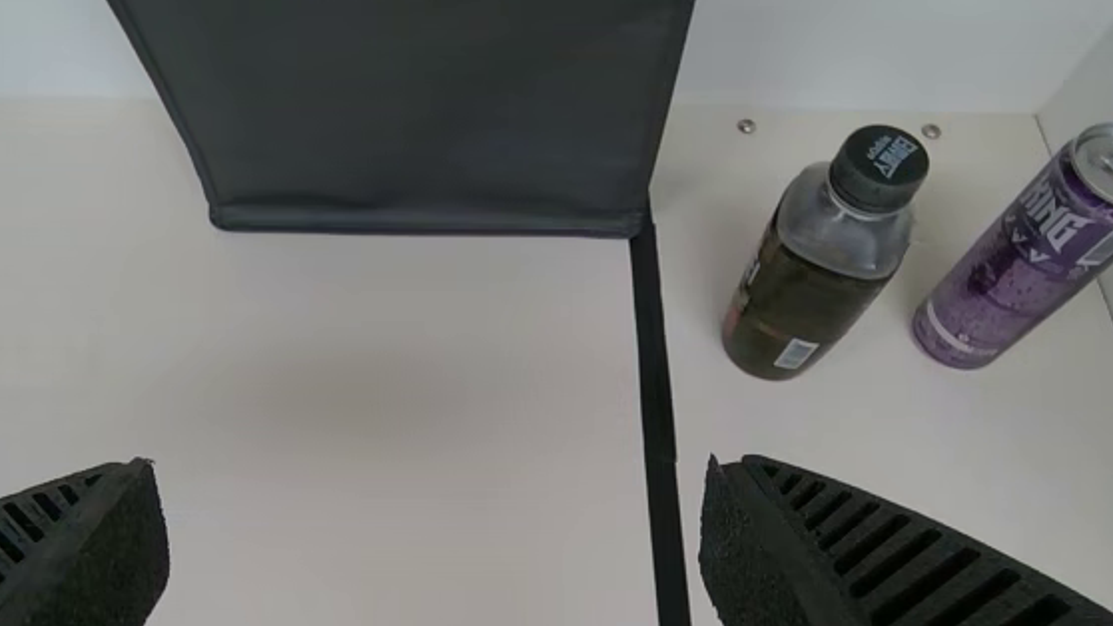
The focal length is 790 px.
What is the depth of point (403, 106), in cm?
45.0
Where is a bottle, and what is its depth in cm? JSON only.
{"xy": [818, 260], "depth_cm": 39.0}
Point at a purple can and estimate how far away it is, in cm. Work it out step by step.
Location: (1032, 252)
Edges: (1001, 216), (1080, 288)
Size in pixels = √((1080 - 1001)² + (288 - 216)²) = 107 px
True size ≈ 5.6 cm
Depth = focal length × true size / size in pixels = 790 × 5.6 / 107 = 41.3 cm
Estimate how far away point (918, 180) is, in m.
0.352
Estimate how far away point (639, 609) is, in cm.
43.4
